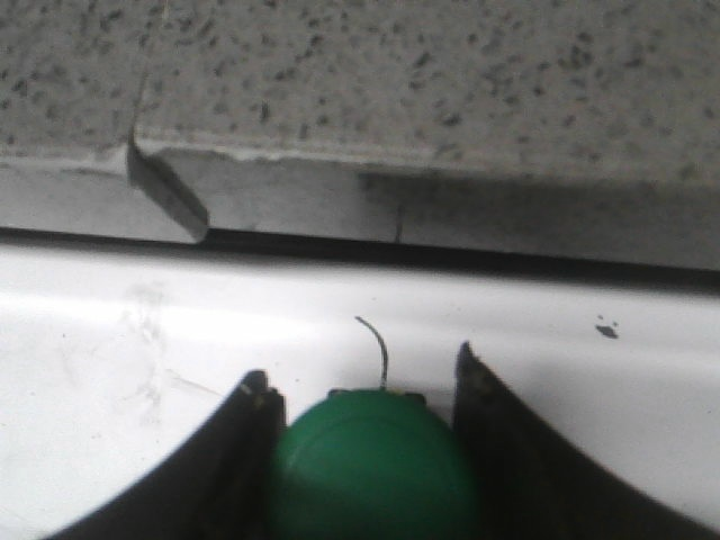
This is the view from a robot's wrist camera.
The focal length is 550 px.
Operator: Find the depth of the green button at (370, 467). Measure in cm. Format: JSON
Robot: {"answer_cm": 9.1}
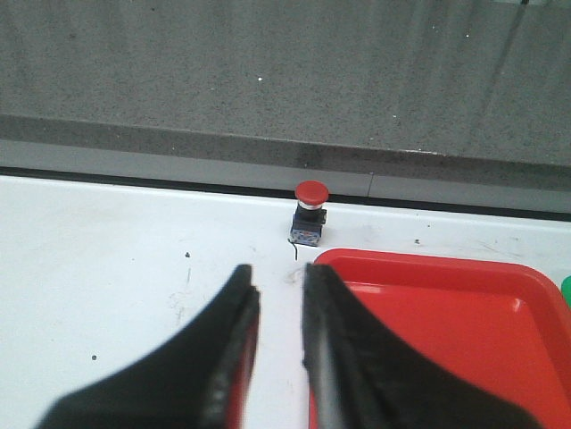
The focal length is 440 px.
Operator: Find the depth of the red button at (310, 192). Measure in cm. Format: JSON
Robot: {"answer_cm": 49.0}
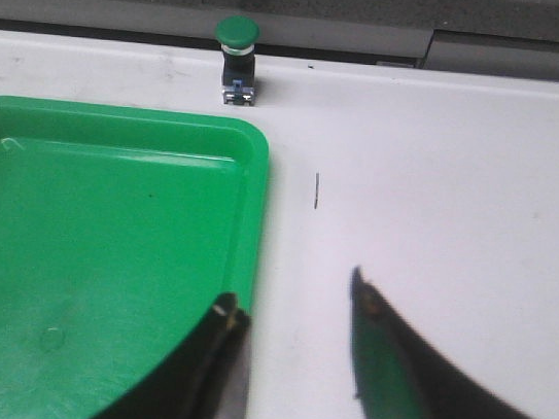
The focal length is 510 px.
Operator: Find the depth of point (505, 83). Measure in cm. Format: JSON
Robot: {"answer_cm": 52.0}
